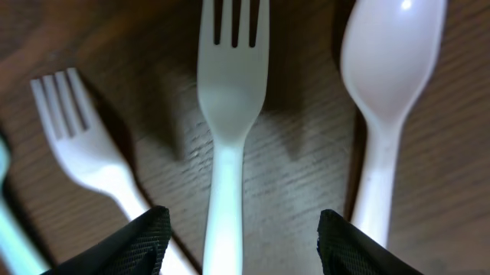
what sideways move puts the gripper in line with the fork at x=93, y=163? No need to be exact.
65 mm left
How far is the white plastic utensil at x=393, y=30 from me, looking through this camera? No need to be exact.
84 mm
How far forward along the gripper's pointing direction does the fork at x=93, y=163 sit relative to the gripper's fingertips? No need to be exact.
20 mm
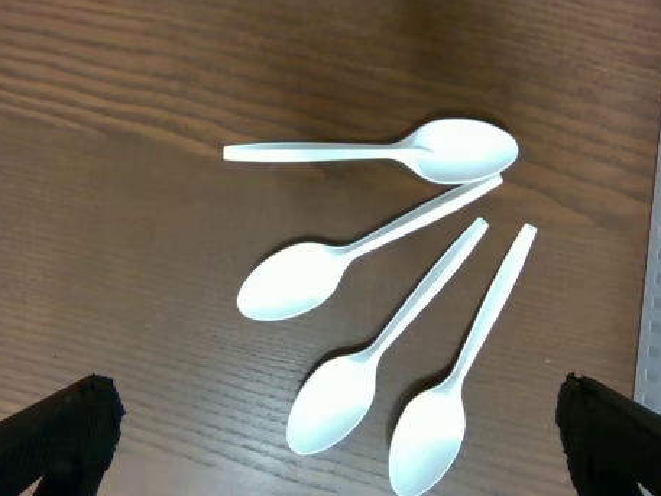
what sideways move puts the gripper in line with the white spoon at x=460, y=149? No need to be exact.
74 mm right
How far is the white spoon at x=460, y=149 from me, looking through this camera? No need to be exact.
270 mm
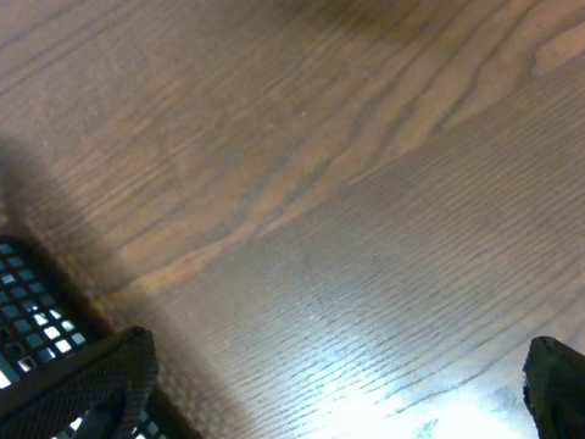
what sideways move puts the gripper in line with the black basket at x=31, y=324? No need to be exact.
208 mm left
How far is the black basket from me, looking through this camera? No need to be exact.
264 mm
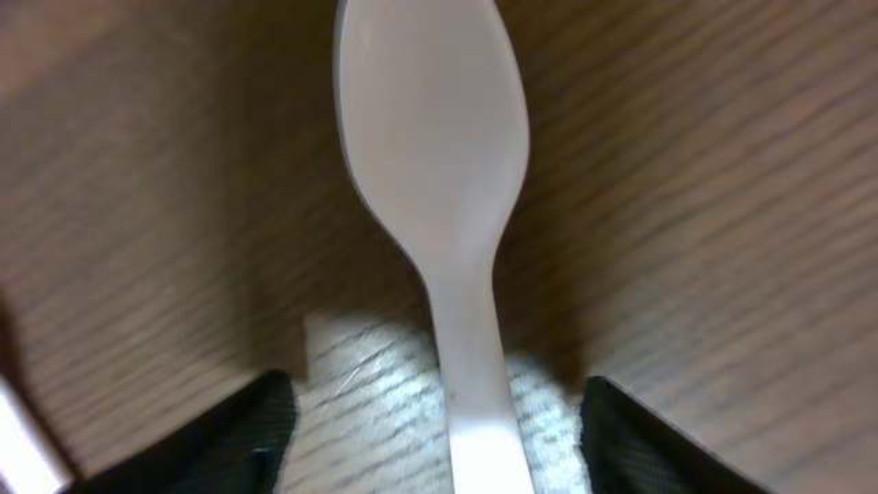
How far is the white plastic utensil at x=431, y=109 from me, looking through this camera? No need to be exact.
69 mm
